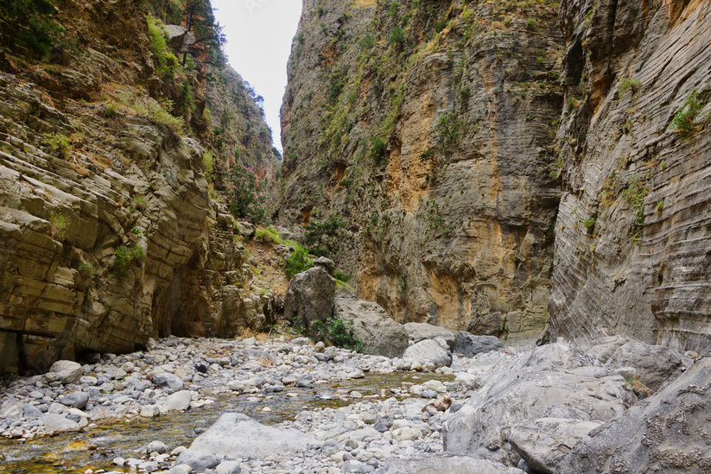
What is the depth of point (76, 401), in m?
5.926
